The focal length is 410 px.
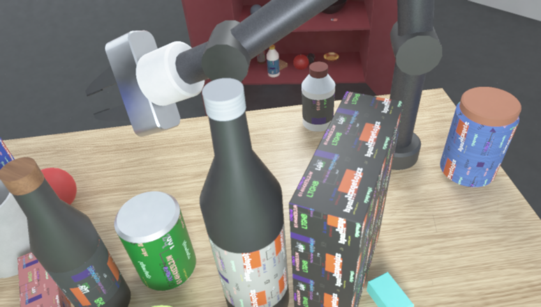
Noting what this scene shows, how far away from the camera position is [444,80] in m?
2.15

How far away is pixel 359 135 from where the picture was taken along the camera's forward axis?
0.38 metres

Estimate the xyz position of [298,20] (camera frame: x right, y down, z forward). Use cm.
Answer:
(3.2, -15.1, 47.1)

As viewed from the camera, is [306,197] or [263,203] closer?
[306,197]

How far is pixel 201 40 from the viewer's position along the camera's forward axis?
71.02 inches

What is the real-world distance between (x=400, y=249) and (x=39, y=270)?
454 mm

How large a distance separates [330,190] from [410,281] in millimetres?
248

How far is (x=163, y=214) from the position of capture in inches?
18.38

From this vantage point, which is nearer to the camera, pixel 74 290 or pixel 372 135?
pixel 372 135

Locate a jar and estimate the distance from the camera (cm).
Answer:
[480,135], 54.3 cm

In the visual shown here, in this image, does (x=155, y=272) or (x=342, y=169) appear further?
(x=155, y=272)

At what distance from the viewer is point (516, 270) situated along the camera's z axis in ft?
1.67

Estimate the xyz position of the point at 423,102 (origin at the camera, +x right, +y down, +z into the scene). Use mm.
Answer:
(283, -95, 769)

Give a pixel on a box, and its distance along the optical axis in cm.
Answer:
(342, 202), 32.2 cm

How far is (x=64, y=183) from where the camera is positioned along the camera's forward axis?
0.60m

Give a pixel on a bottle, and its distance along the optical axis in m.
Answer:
(242, 206), 0.344 m

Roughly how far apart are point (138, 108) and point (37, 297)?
26.1cm

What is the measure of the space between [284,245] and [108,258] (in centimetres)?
19.9

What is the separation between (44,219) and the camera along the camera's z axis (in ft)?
1.25

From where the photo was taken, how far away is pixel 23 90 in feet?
7.69
